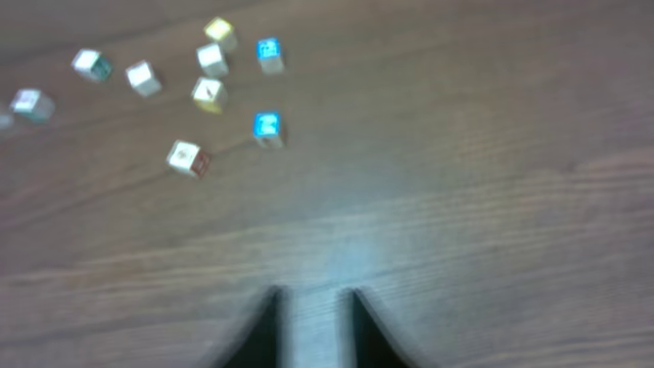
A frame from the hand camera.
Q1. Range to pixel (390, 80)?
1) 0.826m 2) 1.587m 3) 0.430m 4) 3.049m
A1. 3)

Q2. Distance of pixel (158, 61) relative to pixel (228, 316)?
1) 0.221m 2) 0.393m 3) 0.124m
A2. 2)

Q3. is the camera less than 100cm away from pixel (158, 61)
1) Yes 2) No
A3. 1)

